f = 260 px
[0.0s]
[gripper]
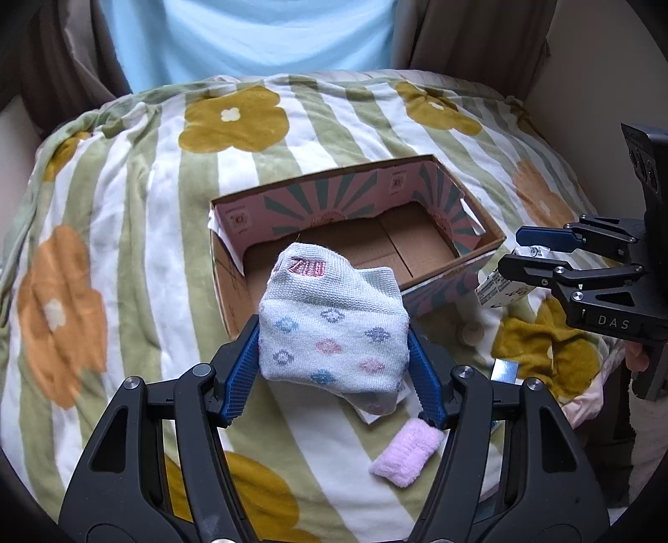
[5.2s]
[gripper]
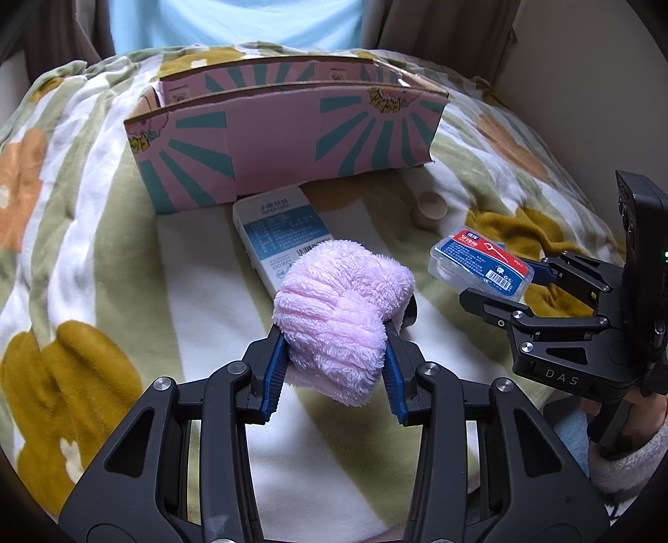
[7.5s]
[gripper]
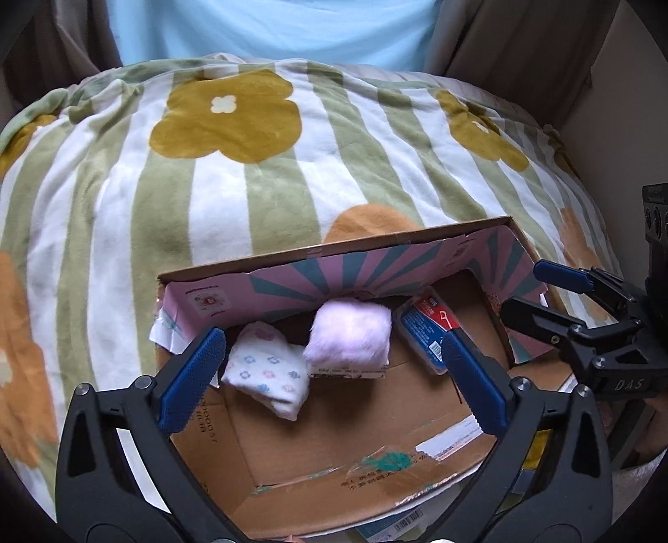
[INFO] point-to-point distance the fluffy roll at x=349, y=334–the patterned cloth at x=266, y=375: 7 cm
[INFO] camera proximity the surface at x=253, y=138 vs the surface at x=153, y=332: the surface at x=153, y=332
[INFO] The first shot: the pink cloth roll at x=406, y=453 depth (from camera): 21 cm
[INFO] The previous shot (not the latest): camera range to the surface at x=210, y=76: 25 cm
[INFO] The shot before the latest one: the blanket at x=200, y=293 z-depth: 19 cm
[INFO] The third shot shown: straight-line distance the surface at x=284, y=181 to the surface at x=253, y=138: 10 cm
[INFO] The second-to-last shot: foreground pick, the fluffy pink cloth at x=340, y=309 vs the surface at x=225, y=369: the surface at x=225, y=369
